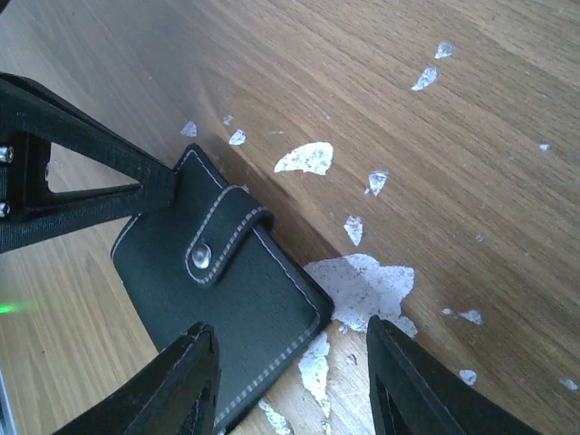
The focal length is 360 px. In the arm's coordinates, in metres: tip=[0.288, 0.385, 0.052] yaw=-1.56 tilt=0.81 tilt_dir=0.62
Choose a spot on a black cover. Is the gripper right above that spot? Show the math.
Black cover: at (265, 307)
Going straight down, the gripper lands at: (347, 325)
Offset right in the image ≈ -0.023 m
Offset up in the image ≈ 0.006 m
Image right, in the arm's axes = (cos(yaw), sin(yaw)) = (cos(-1.56), sin(-1.56)) = (0.011, -1.000)
Image up, in the arm's axes = (-sin(yaw), cos(yaw)) = (1.000, 0.011)
Move = offset right × image right + offset up × image up = -0.023 × (0.011, -1.000) + 0.006 × (1.000, 0.011) = (0.006, 0.023) m
New position = tip + move = (0.288, 0.385) + (0.006, 0.023) = (0.294, 0.408) m
Length of the move = √(0.006² + 0.023²) = 0.024 m
Lined up (within 0.02 m)? 0.024 ≥ 0.02, so no
